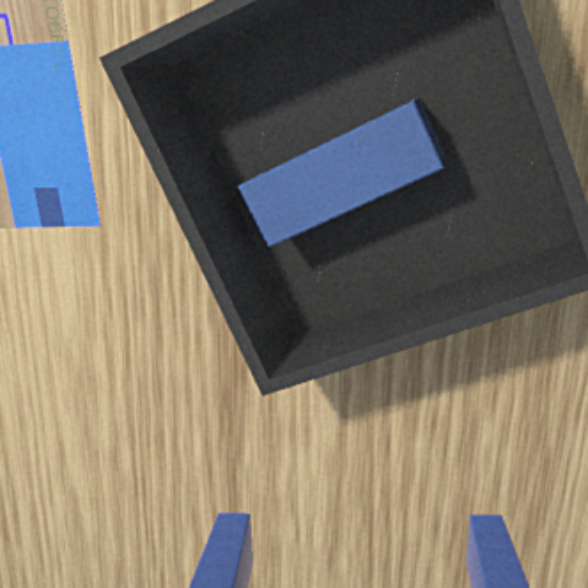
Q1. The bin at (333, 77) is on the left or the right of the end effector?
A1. left

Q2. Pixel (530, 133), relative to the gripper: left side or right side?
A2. right

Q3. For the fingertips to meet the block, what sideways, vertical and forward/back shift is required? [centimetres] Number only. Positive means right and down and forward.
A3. -0.8, -3.0, +20.1

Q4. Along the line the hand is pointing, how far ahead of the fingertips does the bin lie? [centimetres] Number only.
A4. 23.5

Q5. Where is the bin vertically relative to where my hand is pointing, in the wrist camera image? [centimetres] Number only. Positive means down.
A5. -6.8

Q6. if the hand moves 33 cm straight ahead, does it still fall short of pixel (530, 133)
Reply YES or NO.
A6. NO

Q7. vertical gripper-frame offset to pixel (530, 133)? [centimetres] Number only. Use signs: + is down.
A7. -4.4

